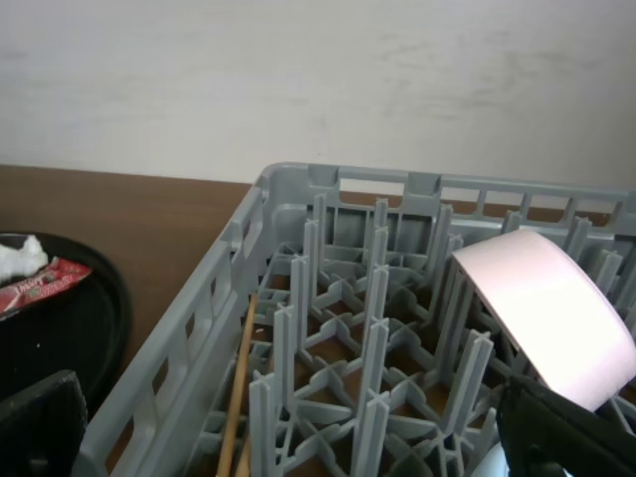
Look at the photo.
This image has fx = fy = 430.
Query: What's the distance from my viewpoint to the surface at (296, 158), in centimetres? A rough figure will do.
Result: Approximately 62 cm
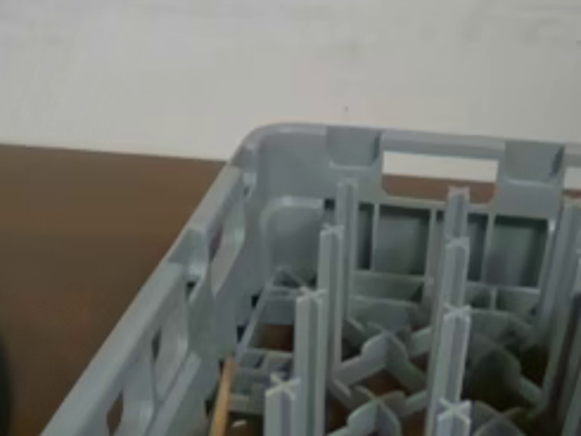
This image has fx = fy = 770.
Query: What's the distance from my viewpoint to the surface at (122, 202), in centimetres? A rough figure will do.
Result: Approximately 58 cm
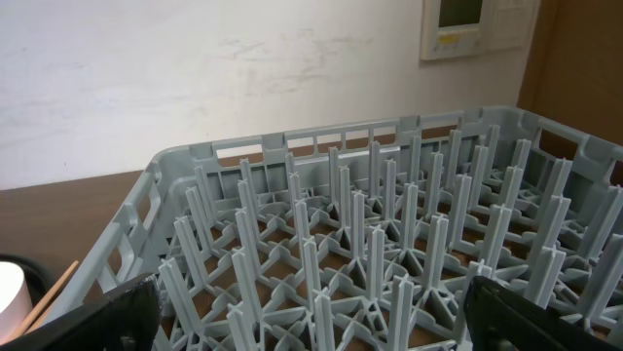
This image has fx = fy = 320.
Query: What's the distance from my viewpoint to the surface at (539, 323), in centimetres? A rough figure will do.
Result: Approximately 6 cm
